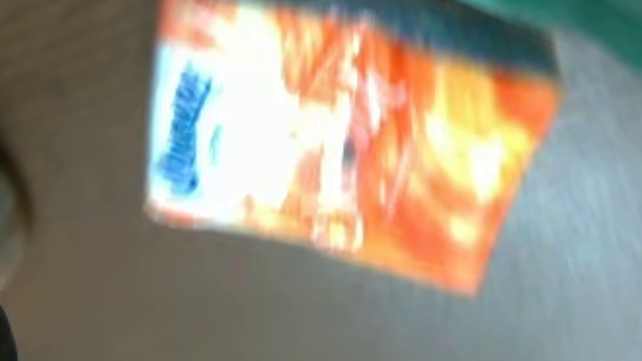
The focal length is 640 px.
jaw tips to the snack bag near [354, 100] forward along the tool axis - 2.7 centimetres
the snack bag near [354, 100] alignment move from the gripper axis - right 0.7 centimetres, up 2.8 centimetres
